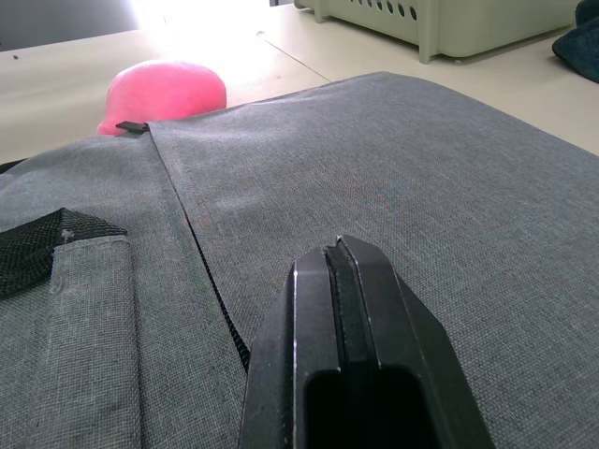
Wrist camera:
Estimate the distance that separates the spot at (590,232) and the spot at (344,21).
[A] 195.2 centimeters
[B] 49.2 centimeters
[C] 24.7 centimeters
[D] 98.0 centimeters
B
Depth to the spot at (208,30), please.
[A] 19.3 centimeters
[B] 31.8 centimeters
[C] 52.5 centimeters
C
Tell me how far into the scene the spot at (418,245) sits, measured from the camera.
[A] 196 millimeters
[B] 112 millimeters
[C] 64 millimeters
B
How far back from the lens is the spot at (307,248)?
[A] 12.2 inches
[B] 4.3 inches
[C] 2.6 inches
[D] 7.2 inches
B
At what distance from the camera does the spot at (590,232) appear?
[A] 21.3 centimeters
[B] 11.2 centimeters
B
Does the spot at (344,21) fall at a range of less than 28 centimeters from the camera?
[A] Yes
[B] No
B
